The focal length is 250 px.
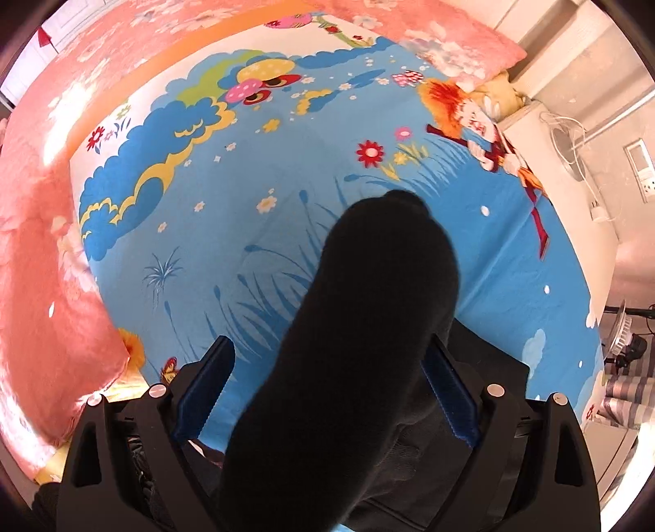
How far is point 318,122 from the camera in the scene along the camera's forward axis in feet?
0.85

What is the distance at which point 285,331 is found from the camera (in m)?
0.22

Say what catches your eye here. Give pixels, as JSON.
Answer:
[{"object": "black pants", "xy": [368, 327]}, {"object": "pink blanket", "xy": [45, 253]}, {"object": "wall socket", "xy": [642, 172]}]

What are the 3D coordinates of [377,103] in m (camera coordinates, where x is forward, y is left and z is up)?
(0.271, -0.062, 0.219)

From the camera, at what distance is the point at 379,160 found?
0.26 m

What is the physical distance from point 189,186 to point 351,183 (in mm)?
176

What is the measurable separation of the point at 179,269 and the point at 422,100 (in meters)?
0.37

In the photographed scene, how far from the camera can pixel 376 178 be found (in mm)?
250

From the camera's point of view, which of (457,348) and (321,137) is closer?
(457,348)

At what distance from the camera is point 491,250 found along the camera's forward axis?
0.25m

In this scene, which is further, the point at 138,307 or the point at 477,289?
the point at 477,289

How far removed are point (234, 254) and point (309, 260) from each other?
7.3 centimetres

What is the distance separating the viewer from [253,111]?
25.7cm

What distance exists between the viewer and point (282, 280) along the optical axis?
229 mm

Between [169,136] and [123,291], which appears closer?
[123,291]

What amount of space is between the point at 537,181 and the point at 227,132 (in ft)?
1.49

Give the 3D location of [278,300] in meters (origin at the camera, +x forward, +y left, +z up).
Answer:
(0.226, 0.046, -0.026)

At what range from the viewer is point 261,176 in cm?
24.1
